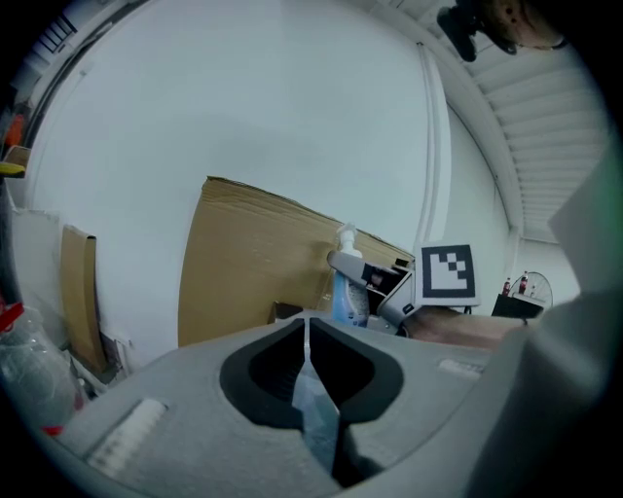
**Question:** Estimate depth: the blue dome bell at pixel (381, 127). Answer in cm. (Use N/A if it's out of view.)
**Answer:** N/A

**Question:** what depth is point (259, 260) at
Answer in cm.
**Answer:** 27.6 centimetres

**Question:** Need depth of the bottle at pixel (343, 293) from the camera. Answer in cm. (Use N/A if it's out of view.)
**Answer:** 19.5 centimetres

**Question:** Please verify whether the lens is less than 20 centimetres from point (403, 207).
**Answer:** no

